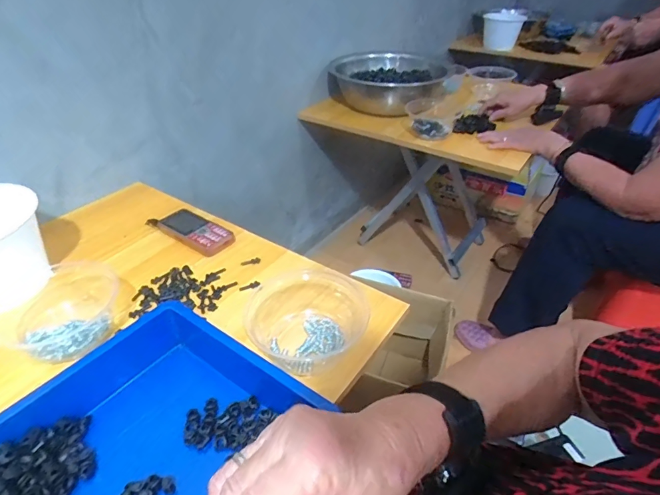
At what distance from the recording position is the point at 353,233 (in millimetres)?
1553

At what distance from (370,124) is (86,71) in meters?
0.65

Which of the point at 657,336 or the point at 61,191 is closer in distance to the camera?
the point at 657,336

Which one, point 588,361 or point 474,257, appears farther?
point 474,257

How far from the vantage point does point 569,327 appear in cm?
36.4

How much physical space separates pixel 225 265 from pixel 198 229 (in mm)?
88

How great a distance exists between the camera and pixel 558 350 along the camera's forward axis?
0.34 meters

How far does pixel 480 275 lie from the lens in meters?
1.39

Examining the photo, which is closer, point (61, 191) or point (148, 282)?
point (148, 282)

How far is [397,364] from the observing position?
111.0 cm

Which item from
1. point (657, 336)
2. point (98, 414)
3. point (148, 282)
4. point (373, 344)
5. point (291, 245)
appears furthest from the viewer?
point (291, 245)

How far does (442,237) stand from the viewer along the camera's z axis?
1.33 m

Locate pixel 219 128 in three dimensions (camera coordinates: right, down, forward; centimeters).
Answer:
(-25.7, -27.7, 97.2)

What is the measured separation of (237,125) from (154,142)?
0.788 ft

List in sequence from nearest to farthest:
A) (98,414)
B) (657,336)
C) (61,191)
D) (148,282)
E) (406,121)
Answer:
(657,336) < (98,414) < (148,282) < (61,191) < (406,121)

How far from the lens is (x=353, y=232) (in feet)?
5.14

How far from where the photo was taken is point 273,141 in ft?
3.74

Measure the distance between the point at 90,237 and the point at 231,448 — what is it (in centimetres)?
47.7

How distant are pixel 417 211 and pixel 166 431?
143.1cm

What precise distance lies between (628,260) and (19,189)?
1.07m

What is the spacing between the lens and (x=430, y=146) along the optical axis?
99.4 cm

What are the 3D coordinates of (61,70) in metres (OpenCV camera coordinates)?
(-0.415, -0.274, 0.643)

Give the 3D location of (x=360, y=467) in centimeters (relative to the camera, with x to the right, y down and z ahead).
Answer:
(1.6, 12.0, 22.6)
